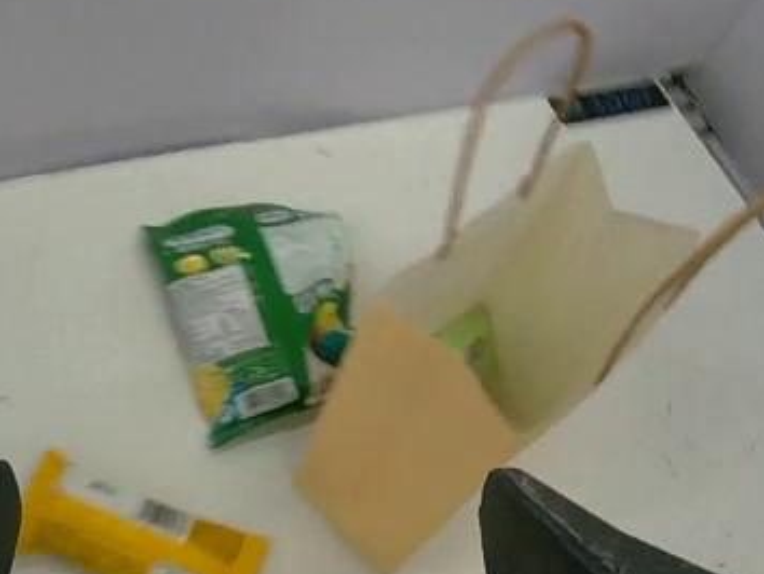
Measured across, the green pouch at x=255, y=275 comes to 4in.
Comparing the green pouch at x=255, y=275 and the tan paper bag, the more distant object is the green pouch.
